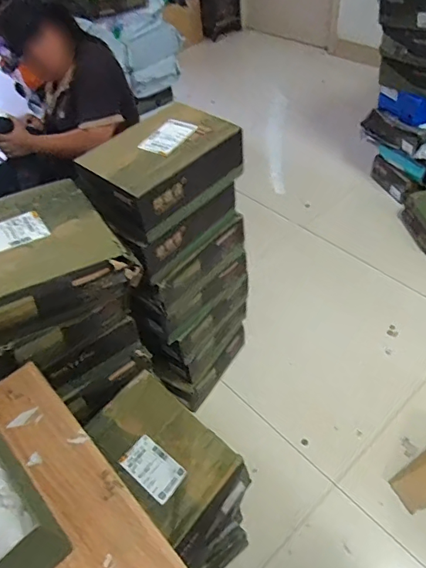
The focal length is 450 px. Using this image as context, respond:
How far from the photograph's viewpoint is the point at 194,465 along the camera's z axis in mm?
867

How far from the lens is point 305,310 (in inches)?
67.10

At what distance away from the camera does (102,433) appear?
3.122ft

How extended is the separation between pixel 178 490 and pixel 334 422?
0.710 metres

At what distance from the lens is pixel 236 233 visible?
1.187m

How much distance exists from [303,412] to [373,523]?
35.8 cm

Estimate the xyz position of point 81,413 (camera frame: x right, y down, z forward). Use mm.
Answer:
(-311, 307, 1061)

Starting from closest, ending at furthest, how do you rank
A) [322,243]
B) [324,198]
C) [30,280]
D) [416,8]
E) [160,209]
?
[30,280] < [160,209] < [416,8] < [322,243] < [324,198]

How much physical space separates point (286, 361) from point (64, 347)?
874 millimetres

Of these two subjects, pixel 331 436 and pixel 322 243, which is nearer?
pixel 331 436

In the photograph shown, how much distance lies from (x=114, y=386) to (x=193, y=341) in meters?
0.286

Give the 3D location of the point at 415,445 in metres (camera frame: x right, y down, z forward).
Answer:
(0.613, 0.489, 1.360)

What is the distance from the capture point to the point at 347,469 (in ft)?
4.363

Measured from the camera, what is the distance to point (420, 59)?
1.688 meters

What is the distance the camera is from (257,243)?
1.893m

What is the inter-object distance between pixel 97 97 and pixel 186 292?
0.979 meters

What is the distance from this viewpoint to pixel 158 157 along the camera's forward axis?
0.946 meters

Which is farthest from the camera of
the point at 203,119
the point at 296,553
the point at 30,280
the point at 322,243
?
the point at 322,243

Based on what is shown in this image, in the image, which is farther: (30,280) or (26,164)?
(26,164)

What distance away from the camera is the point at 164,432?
0.937 meters

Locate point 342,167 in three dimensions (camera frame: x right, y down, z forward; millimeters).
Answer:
(670, -601, 2320)

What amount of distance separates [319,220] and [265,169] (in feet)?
1.282

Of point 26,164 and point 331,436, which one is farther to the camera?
point 26,164
